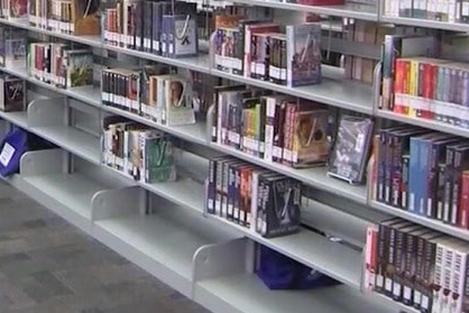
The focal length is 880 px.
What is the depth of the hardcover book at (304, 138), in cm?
373.8
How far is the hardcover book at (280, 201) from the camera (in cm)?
386.5
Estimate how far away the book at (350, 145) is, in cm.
354.9
